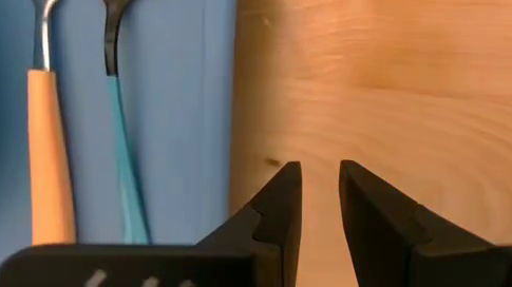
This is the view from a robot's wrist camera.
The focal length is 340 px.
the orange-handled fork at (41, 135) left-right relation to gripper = left
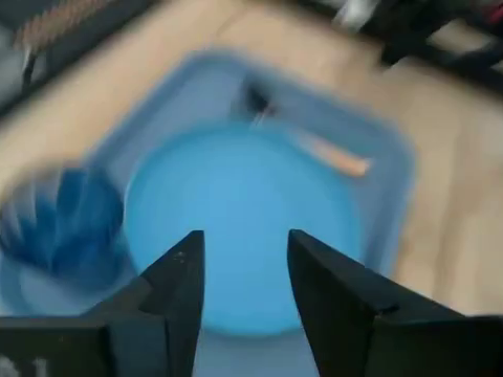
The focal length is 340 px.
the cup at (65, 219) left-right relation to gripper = left
